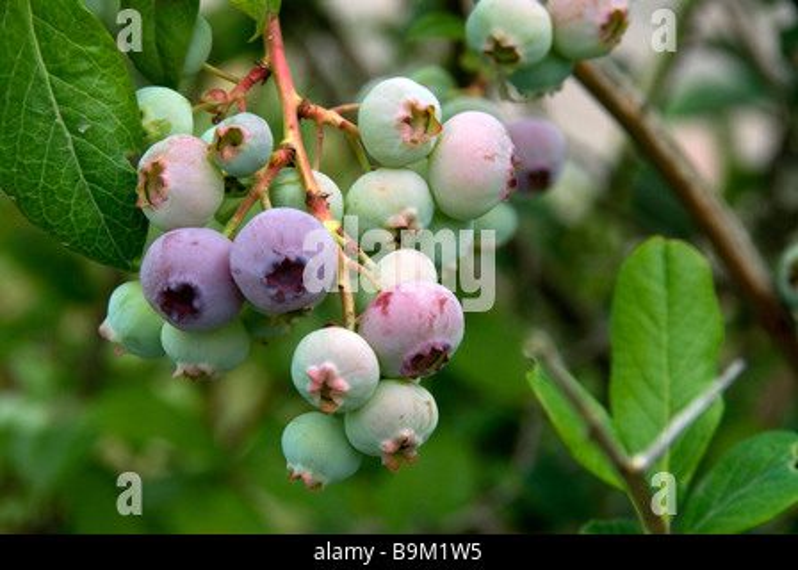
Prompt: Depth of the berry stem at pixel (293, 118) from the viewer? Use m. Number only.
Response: 0.162

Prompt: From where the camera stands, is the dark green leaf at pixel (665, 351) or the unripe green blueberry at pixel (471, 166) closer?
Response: unripe green blueberry

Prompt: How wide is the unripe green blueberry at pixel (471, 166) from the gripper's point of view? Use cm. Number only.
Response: 1.2

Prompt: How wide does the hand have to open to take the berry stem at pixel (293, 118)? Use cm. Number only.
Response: 0.2

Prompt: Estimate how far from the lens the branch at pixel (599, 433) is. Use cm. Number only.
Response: 14.6

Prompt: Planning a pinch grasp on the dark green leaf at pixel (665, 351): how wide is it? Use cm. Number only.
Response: 1.5

